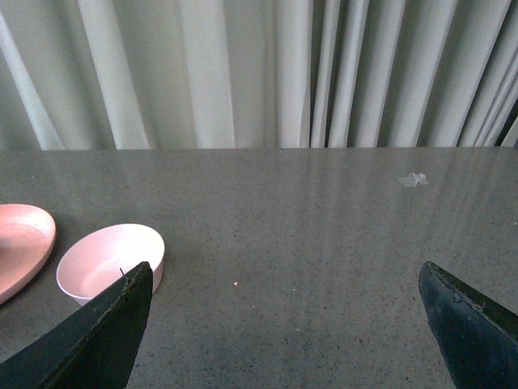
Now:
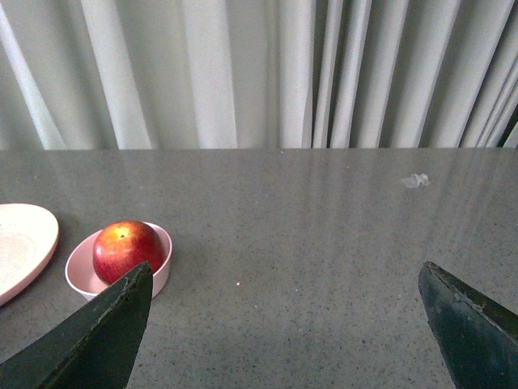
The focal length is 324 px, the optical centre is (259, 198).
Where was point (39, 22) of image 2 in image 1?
[36, 22]
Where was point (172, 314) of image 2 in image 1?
[170, 314]
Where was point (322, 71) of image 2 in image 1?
[320, 71]
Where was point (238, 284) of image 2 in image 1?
[235, 283]
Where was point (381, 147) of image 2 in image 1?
[379, 146]
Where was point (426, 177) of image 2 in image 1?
[423, 176]
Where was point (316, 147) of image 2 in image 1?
[314, 146]
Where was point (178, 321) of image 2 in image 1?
[175, 321]
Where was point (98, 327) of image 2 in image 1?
on the gripper
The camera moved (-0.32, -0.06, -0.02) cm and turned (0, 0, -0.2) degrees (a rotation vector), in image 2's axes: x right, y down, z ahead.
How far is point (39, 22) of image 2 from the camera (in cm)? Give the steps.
Match in image 1: (36, 22)
Lens distortion: small
Without the rotation = (36, 22) rotated by (0, 0, 0.2) degrees = (37, 21)
Shift in x = 37 - 39 = -2 px, too small to triangulate
Depth ≈ 57.1 cm
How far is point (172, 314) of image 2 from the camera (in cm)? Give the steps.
Match in image 1: (170, 314)
Lens distortion: small
Without the rotation = (170, 314) rotated by (0, 0, 0.2) degrees = (170, 314)
Shift in x = 170 - 172 = -2 px, too small to triangulate
Depth ≈ 35.3 cm
